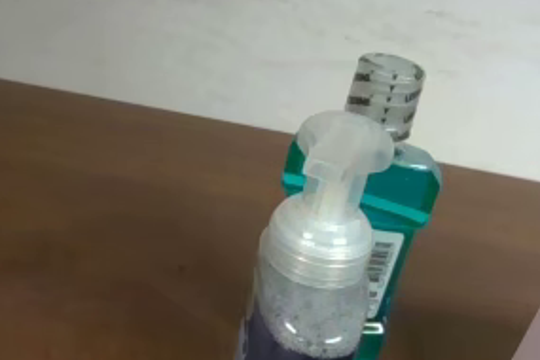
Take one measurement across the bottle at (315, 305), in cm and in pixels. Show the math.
Actual size: about 4.5 cm
Edge pixels: (252, 292), (363, 316)
Size in the image = sqrt((363 - 252)^2 + (316 - 292)^2) = 114 px
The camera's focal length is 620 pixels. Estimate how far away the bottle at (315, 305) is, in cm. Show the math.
Depth = focal length * actual size / size in the image = 620 * 4.5 / 114 = 24.5 cm
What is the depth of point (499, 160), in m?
0.636
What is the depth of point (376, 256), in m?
0.310
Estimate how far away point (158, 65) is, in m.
0.600
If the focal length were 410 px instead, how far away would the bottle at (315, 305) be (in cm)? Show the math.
Depth = focal length * actual size / size in the image = 410 * 4.5 / 114 = 16.2 cm
